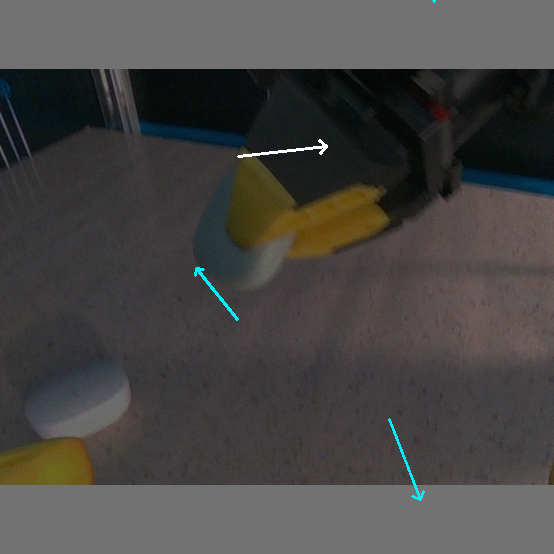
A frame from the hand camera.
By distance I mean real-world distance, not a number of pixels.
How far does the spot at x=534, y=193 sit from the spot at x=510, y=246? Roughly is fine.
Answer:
18 centimetres
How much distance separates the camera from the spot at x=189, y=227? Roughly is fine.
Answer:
49 centimetres
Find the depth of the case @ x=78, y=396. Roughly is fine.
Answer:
28 centimetres
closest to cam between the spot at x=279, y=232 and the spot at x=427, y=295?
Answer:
The spot at x=279, y=232
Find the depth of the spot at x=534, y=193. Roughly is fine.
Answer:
57 centimetres
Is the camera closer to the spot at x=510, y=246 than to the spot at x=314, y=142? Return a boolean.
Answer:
False
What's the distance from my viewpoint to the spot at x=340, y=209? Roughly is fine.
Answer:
19 centimetres
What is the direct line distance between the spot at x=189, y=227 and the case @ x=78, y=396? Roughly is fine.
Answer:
24 centimetres
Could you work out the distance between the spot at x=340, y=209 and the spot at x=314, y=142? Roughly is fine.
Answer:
3 centimetres
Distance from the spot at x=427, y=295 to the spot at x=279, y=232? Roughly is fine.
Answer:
23 centimetres
